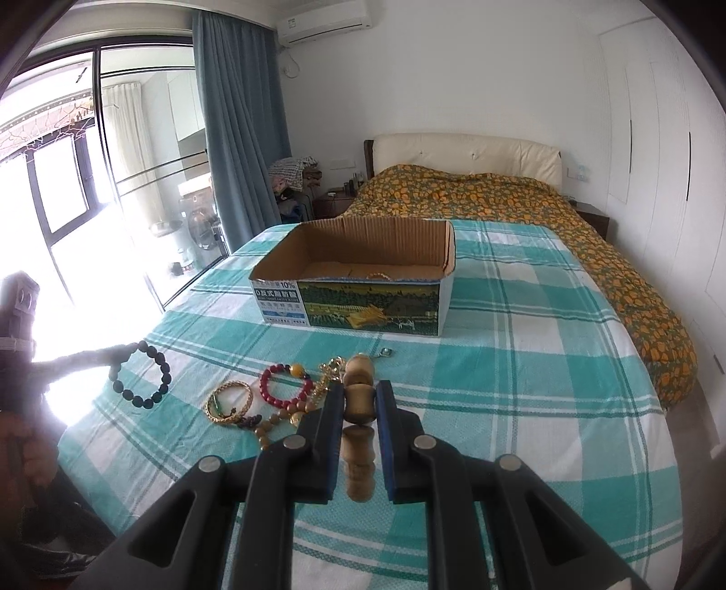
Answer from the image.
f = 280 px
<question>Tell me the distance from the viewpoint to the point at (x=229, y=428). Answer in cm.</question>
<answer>about 27.1 centimetres</answer>
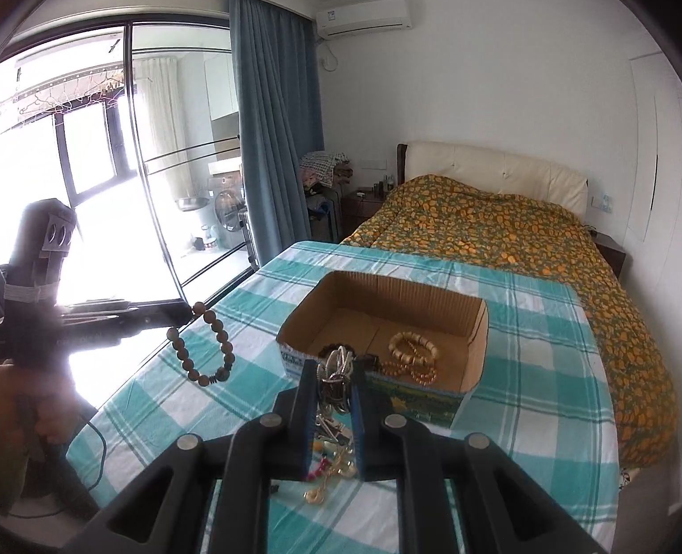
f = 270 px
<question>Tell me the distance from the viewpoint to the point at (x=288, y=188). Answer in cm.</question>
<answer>about 190.5 centimetres</answer>
